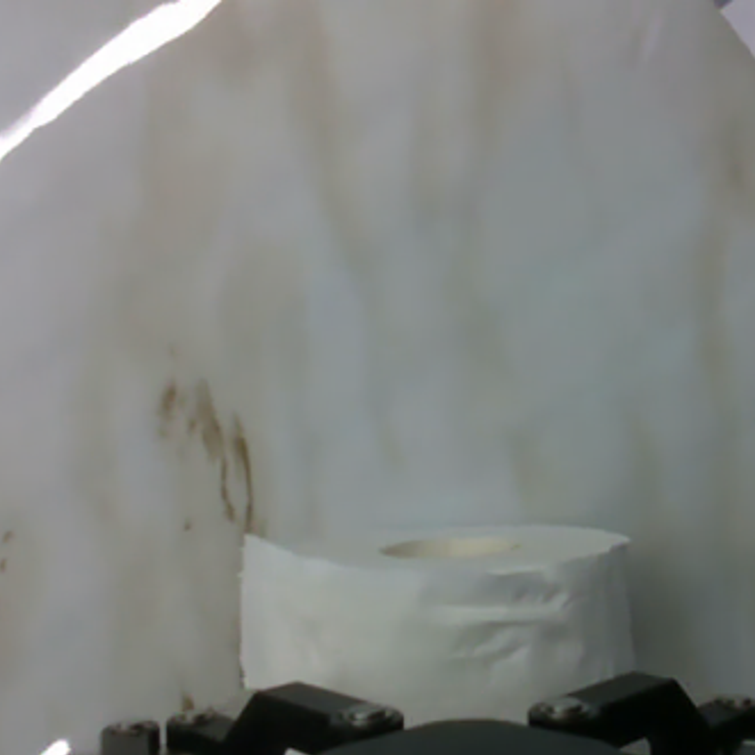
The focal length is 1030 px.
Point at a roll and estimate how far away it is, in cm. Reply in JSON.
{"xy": [448, 623], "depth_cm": 24.6}
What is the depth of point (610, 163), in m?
0.349
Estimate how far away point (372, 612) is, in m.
0.249
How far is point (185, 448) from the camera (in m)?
0.353
